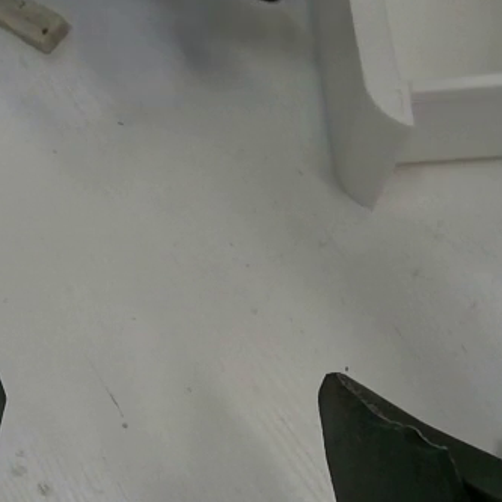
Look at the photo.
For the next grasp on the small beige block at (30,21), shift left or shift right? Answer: left
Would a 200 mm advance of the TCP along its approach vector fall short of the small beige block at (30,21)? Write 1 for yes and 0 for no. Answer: 1
